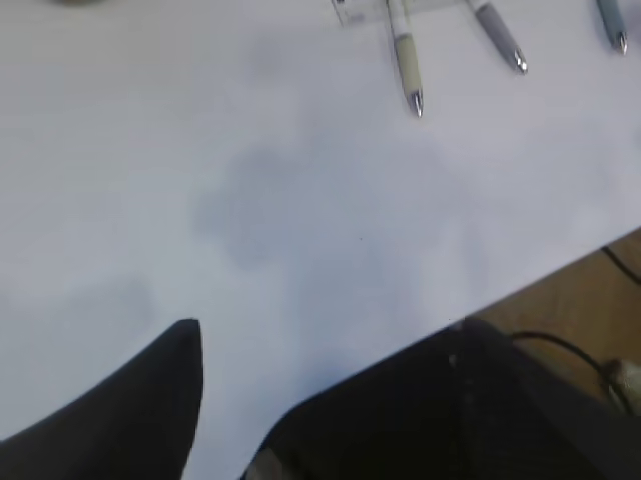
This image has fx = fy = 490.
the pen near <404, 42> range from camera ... 32 centimeters.
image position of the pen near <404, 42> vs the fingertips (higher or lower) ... Higher.
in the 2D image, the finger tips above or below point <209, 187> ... Below.
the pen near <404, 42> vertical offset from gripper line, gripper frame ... 7 centimeters up.
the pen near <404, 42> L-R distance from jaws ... 5 centimeters to the right.
